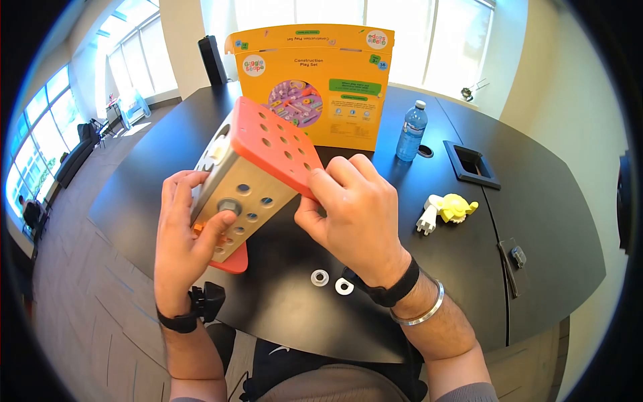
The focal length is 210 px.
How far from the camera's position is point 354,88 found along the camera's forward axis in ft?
1.475

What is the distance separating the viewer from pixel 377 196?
0.188 metres

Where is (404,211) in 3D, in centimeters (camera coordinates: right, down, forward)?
(21.3, 2.2, 48.4)

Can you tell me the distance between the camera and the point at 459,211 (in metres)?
0.417

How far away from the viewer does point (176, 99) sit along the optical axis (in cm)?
194.5

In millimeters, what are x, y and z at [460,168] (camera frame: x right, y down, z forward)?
(459, -112, 554)

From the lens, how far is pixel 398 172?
0.572 m

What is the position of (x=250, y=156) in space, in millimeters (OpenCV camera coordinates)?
(-70, -47, 196)

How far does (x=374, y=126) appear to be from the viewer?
0.527m

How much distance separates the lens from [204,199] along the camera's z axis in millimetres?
228

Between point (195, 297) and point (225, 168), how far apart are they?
0.590 ft

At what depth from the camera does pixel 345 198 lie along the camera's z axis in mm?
179

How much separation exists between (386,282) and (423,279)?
0.168ft

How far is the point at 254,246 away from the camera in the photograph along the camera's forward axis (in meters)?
0.430

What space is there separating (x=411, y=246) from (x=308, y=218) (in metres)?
0.297

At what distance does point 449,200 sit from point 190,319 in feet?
1.869
